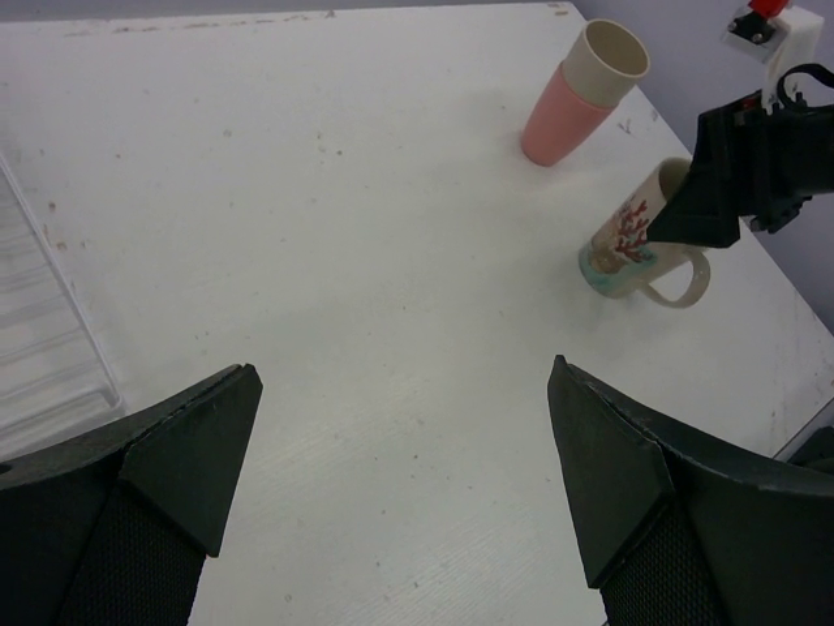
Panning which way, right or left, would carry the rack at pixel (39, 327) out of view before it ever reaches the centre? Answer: right
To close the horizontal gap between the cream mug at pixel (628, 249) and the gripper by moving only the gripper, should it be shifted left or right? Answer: right
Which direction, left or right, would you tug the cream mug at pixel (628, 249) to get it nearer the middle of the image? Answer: left
